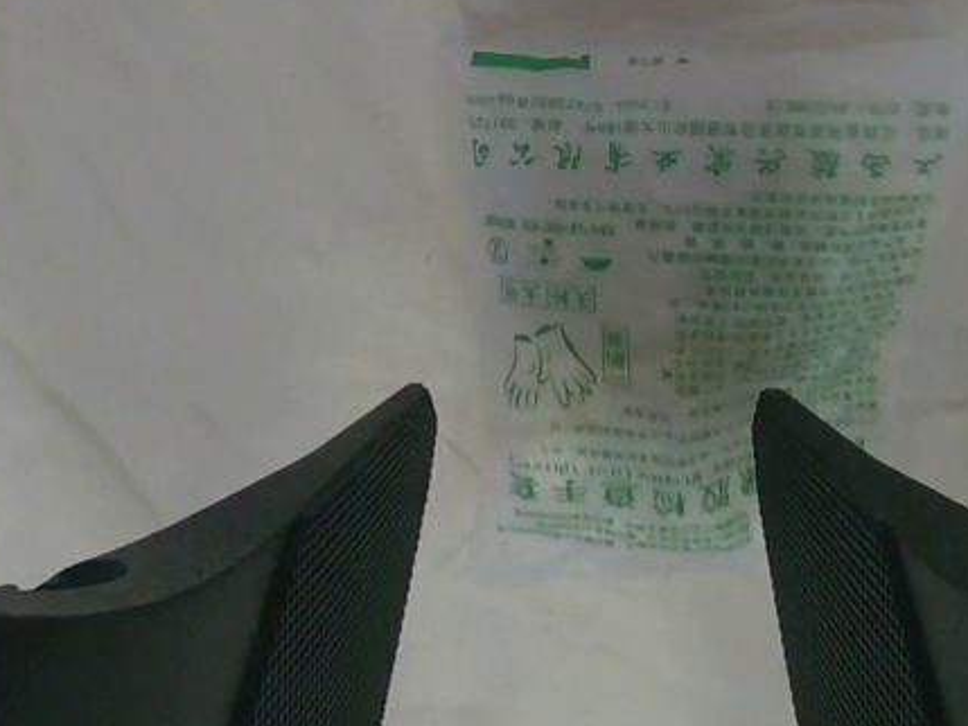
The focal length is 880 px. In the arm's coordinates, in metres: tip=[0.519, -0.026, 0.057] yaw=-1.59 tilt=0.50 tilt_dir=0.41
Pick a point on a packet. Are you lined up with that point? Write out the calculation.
Packet: pixel (709, 300)
Going straight down, the gripper lands at: (602, 384)
Gap right in the picture ≈ 0.019 m
Gap up in the picture ≈ 0.018 m
Picture right, in the arm's axes = (cos(yaw), sin(yaw)) = (cos(-1.59), sin(-1.59)) = (-0.019, -1.000)
Picture up, in the arm's axes = (-sin(yaw), cos(yaw)) = (1.000, -0.019)
Move = gap right × picture right + gap up × picture up = 0.019 × (-0.019, -1.000) + 0.018 × (1.000, -0.019) = (0.018, -0.019) m
New position = tip + move = (0.519, -0.026) + (0.018, -0.019) = (0.537, -0.045) m
Length of the move = √(0.018² + (-0.019)²) = 0.026 m
Lined up (within 0.02 m)? 0.026 ≥ 0.02, so no
